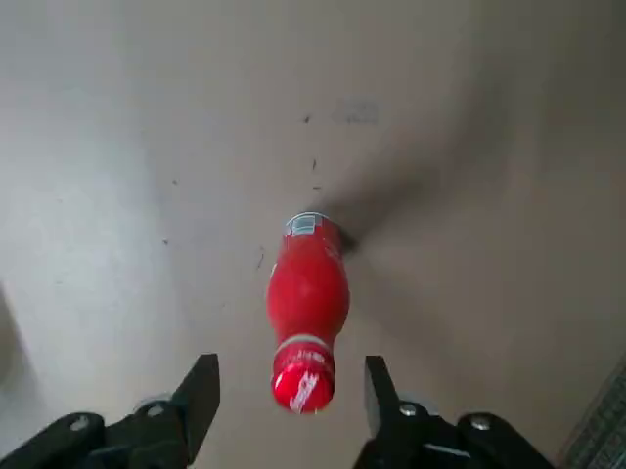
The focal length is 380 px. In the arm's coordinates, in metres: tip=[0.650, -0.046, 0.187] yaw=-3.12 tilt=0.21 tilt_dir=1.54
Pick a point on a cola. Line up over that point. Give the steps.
Cola: pixel (308, 294)
Going straight down, the gripper lands at: (293, 364)
Offset right in the picture: about 0.004 m
Offset up in the picture: about 0.011 m
Picture right, in the arm's axes = (cos(yaw), sin(yaw)) = (cos(-3.12), sin(-3.12)) = (-1.000, -0.022)
Picture up, in the arm's axes = (-sin(yaw), cos(yaw)) = (0.022, -1.000)
Move = offset right * picture right + offset up * picture up = 0.004 * (-1.000, -0.022) + 0.011 * (0.022, -1.000) = (-0.004, -0.011) m
Target = tip + move = (0.650, -0.046) + (-0.004, -0.011) = (0.646, -0.057) m
Distance to move = sqrt((-0.004)^2 + (-0.011)^2) = 0.012 m
Lined up before moving (within 0.02 m)? 0.012 < 0.02, so yes
